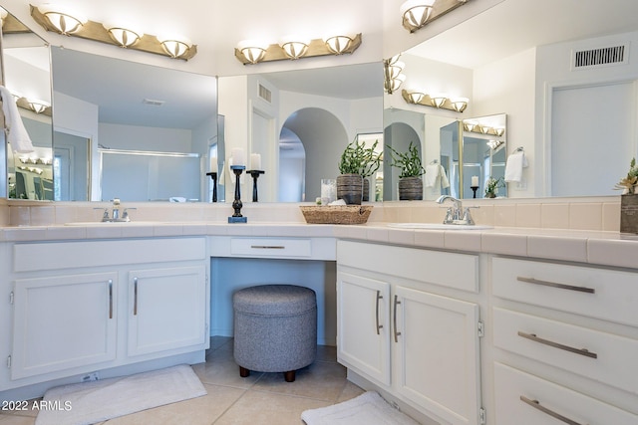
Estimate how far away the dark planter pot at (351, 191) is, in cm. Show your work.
Edge pixels: (349, 173), (349, 204)
Physical size ≈ 18.9 cm
Size in pixels = 204 − 173 = 31 px
Focal length ≈ 370 px
Depth = focal length × physical size / size in pixels = 370 × 18.9 / 31 = 225.6 cm
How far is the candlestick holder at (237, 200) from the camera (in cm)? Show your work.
Edge pixels: (237, 165), (237, 223)
Physical size ≈ 37.7 cm
Size in pixels = 223 − 165 = 58 px
Depth = focal length × physical size / size in pixels = 370 × 37.7 / 58 = 240.5 cm
